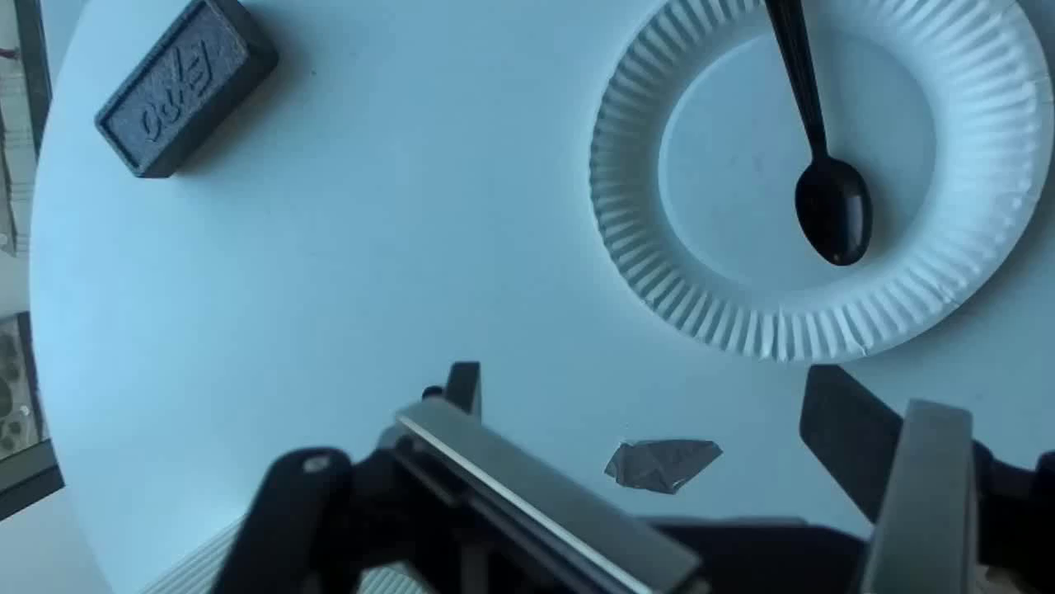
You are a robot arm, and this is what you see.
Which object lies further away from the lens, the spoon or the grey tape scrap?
The grey tape scrap.
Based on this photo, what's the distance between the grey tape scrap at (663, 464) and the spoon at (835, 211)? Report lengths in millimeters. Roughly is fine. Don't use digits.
One hundred eighty-five millimetres.
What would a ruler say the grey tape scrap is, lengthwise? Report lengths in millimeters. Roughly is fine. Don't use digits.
Sixty-five millimetres.
